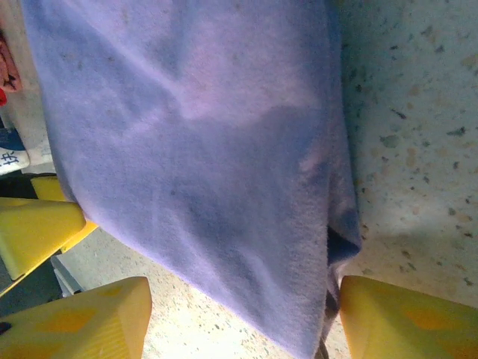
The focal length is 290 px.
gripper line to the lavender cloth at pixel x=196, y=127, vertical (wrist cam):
46 mm up
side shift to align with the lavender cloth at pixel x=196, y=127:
16 mm to the left
